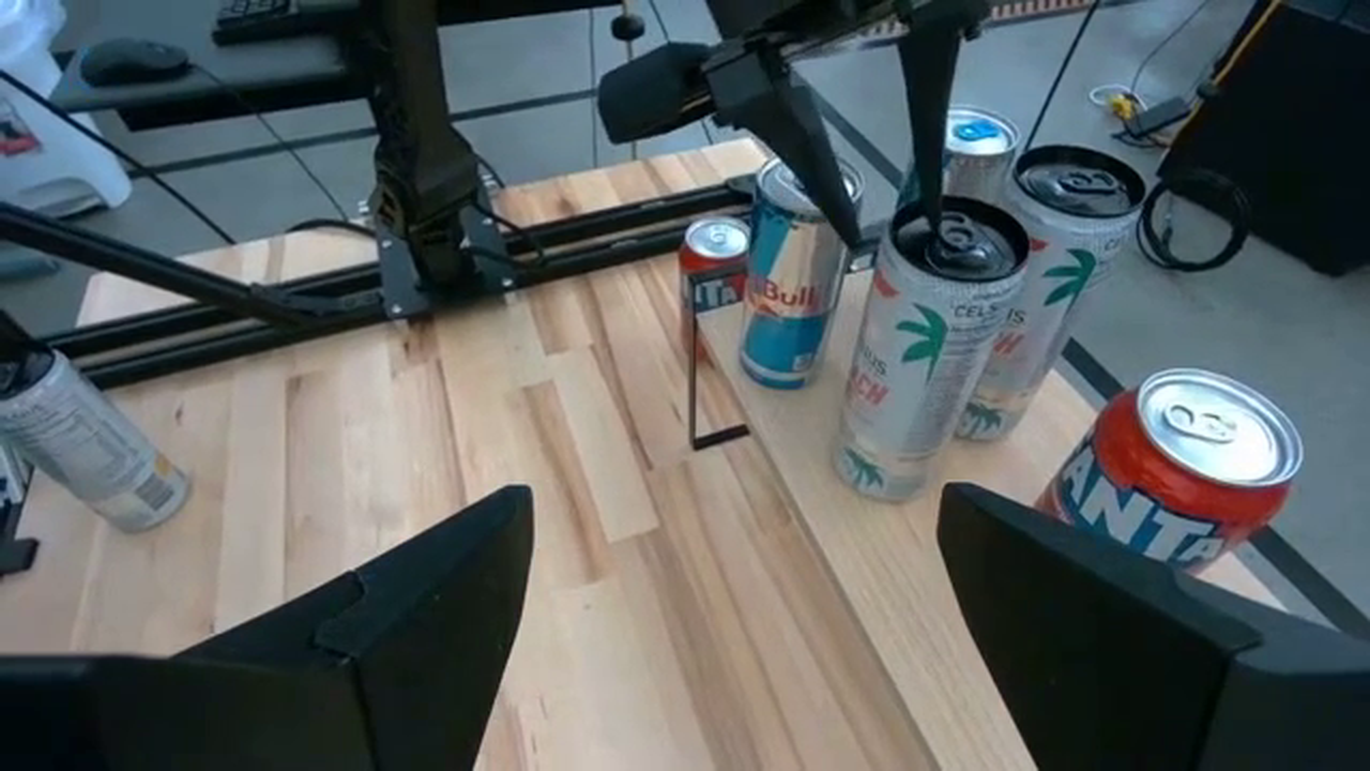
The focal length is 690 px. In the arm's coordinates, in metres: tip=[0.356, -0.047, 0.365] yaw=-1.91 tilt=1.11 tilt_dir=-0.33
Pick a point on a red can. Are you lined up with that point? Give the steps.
Red can: at (1169, 493)
Where the gripper would land if lowered straight down: below the image
Error right in the image: about 0.163 m
Error up in the image: about 0.081 m
Image right, in the arm's axes = (cos(yaw), sin(yaw)) = (cos(-1.91), sin(-1.91)) = (-0.333, -0.943)
Image up, in the arm's axes = (-sin(yaw), cos(yaw)) = (0.943, -0.333)
Move = error right * image right + error up * image up = 0.163 * (-0.333, -0.943) + 0.081 * (0.943, -0.333) = (0.022, -0.181) m
Target = tip + move = (0.356, -0.047) + (0.022, -0.181) = (0.378, -0.228) m
Length of the move = sqrt(0.022^2 + (-0.181)^2) = 0.182 m
Lined up (within 0.02 m)? 0.182 >= 0.02, so no
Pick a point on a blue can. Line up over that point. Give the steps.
Blue can: at (782, 300)
Where the gripper would land if lowered straight down: below the image
Error right in the image: about 0.039 m
Error up in the image: about 0.222 m
Image right, in the arm's axes = (cos(yaw), sin(yaw)) = (cos(-1.91), sin(-1.91)) = (-0.333, -0.943)
Image up, in the arm's axes = (-sin(yaw), cos(yaw)) = (0.943, -0.333)
Move = error right * image right + error up * image up = 0.039 * (-0.333, -0.943) + 0.222 * (0.943, -0.333) = (0.196, -0.111) m
Target = tip + move = (0.356, -0.047) + (0.196, -0.111) = (0.552, -0.158) m
Length of the move = sqrt(0.196^2 + (-0.111)^2) = 0.225 m
Already lined up (within 0.02 m)? 0.225 >= 0.02, so no
